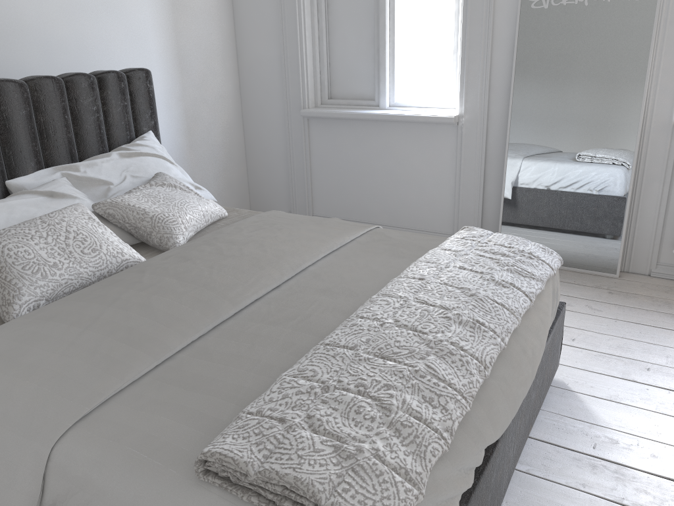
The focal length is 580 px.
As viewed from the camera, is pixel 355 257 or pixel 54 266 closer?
pixel 54 266

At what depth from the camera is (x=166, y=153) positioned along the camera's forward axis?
2832mm

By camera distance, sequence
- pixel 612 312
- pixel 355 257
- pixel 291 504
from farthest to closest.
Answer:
1. pixel 612 312
2. pixel 355 257
3. pixel 291 504

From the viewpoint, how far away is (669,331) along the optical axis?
8.54ft

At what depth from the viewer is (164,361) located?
1.46 m

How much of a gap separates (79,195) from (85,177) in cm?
23

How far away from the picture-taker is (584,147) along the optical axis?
310cm

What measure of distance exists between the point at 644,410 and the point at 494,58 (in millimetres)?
2036

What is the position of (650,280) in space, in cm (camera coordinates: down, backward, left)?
(16, -313, -168)

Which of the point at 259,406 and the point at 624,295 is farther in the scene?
the point at 624,295

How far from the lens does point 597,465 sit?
1822mm

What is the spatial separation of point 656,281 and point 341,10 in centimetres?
250

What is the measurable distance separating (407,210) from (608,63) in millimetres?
1445

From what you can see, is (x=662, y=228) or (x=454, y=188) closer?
(x=662, y=228)

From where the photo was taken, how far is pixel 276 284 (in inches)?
72.5

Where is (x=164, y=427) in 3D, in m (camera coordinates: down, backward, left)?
(0.37, -1.21, 0.36)

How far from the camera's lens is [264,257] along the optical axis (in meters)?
1.93

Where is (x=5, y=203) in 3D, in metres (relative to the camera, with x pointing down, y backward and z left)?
(-0.17, -2.16, 1.23)

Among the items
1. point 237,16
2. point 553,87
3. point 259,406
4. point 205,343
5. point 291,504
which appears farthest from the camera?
point 237,16

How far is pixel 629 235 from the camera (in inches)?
125

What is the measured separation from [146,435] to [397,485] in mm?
525

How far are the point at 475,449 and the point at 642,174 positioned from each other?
2.39 metres

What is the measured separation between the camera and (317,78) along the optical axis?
3.96 meters
